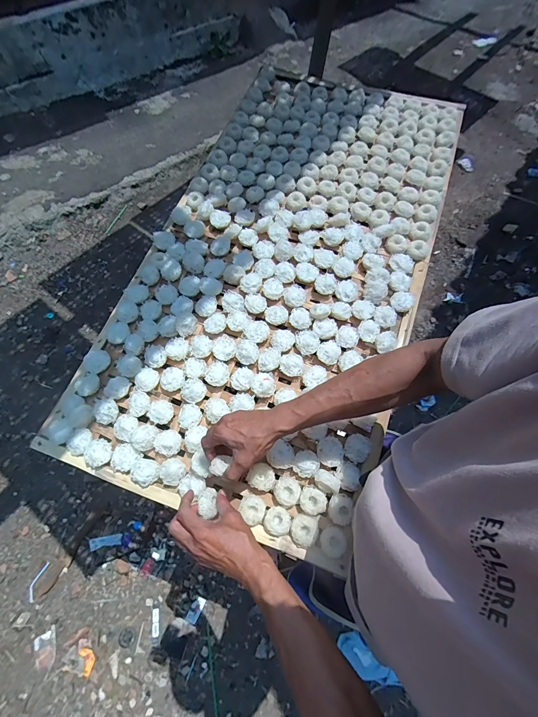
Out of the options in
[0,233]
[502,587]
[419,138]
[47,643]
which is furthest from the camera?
[0,233]

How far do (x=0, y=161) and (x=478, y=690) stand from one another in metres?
2.340

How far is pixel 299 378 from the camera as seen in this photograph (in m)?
0.604

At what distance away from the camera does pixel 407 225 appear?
690 millimetres

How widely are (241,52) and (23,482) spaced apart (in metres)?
2.616

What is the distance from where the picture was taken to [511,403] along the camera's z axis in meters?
0.245

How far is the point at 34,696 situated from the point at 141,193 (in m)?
2.048

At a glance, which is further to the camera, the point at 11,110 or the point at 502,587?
the point at 11,110

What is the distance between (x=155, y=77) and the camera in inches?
73.08

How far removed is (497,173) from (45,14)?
235.2cm

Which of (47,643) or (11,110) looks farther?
(11,110)

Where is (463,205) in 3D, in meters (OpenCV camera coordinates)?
(0.999, -0.785, 1.619)

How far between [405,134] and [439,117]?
0.095 metres

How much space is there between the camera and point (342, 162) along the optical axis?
2.506 ft

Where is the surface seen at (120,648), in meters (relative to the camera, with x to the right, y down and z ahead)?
(-0.475, 0.929, 1.011)

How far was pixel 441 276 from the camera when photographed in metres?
1.547

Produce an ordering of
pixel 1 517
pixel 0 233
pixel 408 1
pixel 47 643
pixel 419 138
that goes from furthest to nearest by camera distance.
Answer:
pixel 408 1, pixel 0 233, pixel 1 517, pixel 47 643, pixel 419 138

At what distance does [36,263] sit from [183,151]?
977 millimetres

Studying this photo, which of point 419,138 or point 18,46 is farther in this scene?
point 18,46

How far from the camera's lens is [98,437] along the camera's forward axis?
0.593m

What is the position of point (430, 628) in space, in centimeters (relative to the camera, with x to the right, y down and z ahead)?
(12.2, 20.3, 23.7)

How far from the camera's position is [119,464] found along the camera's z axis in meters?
0.560

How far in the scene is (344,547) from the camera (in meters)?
0.504
